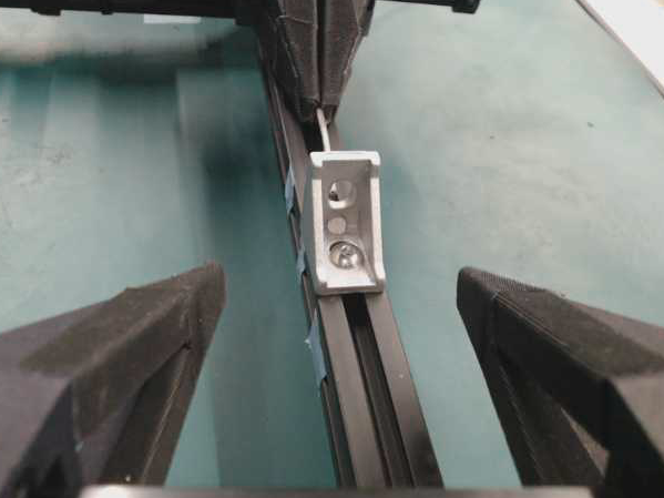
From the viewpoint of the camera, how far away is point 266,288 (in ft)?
0.768

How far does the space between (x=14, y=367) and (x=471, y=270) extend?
0.097 m

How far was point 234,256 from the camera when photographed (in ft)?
0.798

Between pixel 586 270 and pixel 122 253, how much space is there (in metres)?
0.166

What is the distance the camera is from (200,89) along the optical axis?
0.315m

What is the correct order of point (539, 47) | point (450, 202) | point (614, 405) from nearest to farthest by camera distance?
point (614, 405), point (450, 202), point (539, 47)

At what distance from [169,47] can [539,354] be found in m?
0.275

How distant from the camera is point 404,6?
39.7 centimetres

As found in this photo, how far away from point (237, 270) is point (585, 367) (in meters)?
0.158

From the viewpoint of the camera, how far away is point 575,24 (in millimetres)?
405

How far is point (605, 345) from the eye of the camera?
0.339ft

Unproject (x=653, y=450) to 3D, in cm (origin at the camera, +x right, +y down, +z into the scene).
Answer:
(4.0, 2.5, 8.6)

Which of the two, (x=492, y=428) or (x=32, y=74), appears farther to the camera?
(x=32, y=74)

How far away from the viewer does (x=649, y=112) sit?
0.344m

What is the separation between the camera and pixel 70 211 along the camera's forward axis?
249mm

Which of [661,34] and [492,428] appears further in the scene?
[661,34]

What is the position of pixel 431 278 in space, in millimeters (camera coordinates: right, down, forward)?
(35, 10, 247)

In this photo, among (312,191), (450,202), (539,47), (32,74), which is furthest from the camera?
(539,47)

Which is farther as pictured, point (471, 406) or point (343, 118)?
point (343, 118)

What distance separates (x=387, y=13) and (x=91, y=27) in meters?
0.156

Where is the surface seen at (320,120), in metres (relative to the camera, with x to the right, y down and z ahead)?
(-0.004, -0.043, 0.235)

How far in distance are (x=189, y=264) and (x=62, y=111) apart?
0.104 metres

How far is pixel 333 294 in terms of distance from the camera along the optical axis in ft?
0.613
